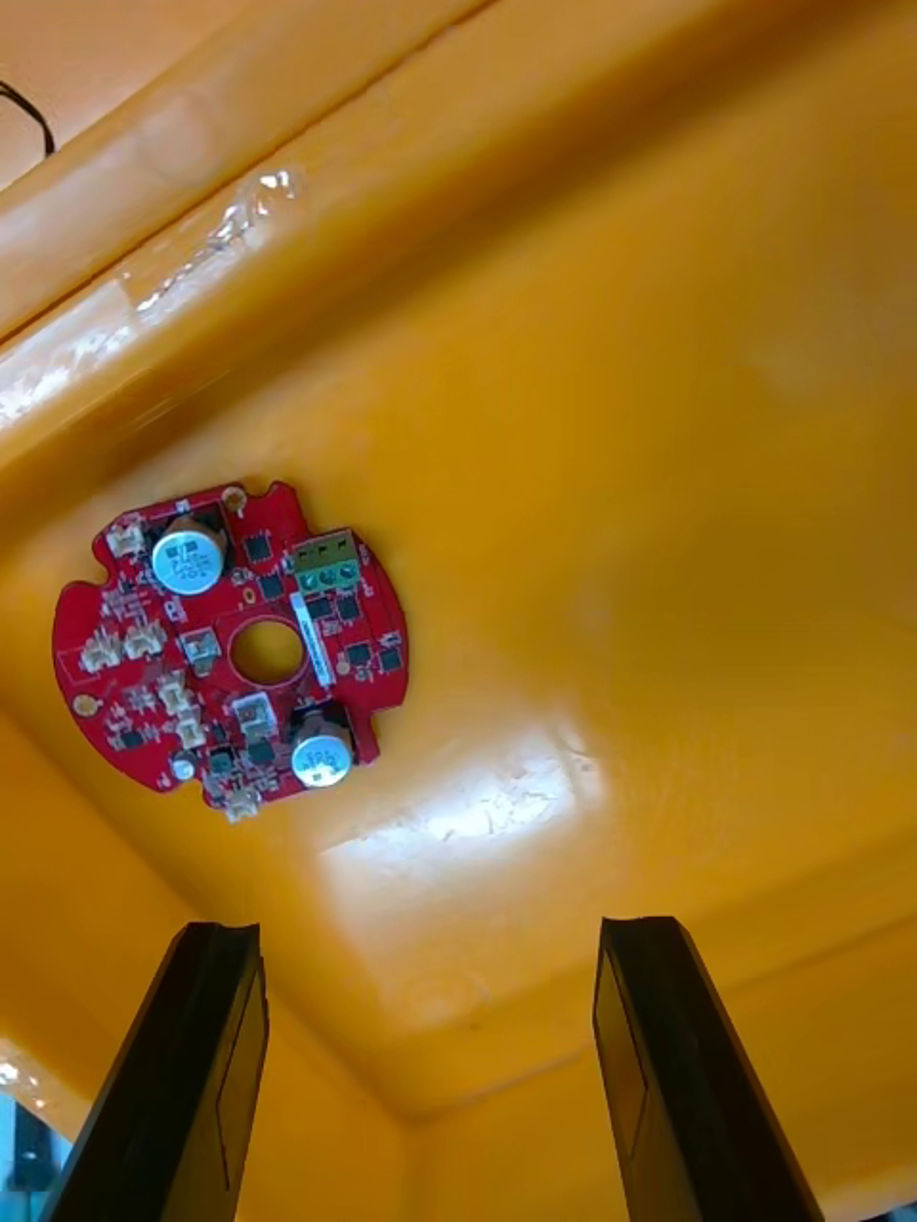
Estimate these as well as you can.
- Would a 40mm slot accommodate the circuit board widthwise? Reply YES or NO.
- NO.
